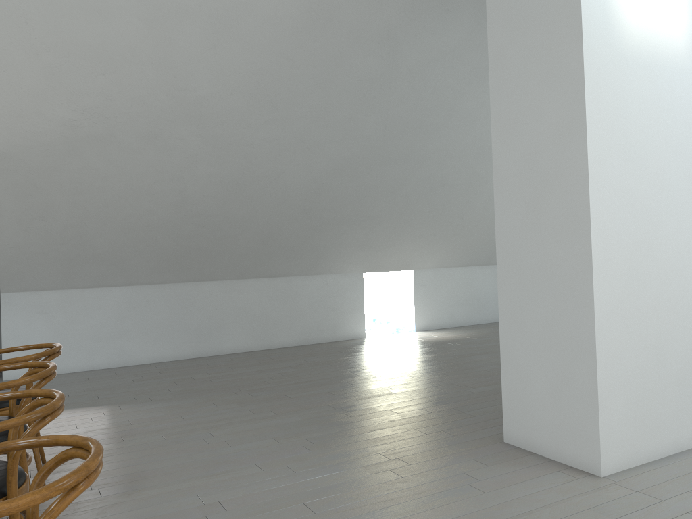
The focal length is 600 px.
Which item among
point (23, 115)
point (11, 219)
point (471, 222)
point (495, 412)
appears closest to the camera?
point (495, 412)

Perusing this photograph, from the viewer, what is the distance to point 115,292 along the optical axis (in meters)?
6.76

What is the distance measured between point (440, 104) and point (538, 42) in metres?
2.72

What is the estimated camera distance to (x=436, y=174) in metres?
7.03

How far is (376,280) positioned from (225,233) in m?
15.5

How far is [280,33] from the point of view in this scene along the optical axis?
4794mm

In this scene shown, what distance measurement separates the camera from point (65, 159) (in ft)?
16.8

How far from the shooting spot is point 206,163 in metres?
5.69

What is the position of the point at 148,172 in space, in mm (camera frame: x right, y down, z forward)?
(-1828, -637, 5539)

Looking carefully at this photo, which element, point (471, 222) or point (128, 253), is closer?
point (128, 253)

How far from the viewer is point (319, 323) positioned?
800 centimetres

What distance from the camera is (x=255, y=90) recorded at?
204 inches

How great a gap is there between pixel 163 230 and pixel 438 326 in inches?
176

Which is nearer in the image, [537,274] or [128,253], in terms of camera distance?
[537,274]

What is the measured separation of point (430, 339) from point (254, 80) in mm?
4353

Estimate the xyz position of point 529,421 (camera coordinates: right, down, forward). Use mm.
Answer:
(1075, 1053, 3509)

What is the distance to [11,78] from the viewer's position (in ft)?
14.3

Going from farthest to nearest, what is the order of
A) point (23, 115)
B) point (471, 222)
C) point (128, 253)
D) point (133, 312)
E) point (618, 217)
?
1. point (471, 222)
2. point (133, 312)
3. point (128, 253)
4. point (23, 115)
5. point (618, 217)

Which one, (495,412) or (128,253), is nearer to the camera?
(495,412)

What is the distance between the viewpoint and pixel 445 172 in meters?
7.07

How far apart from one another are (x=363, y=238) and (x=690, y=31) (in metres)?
4.61

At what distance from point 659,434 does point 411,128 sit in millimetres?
3830

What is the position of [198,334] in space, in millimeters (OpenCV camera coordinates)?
(-1776, 1122, 7204)
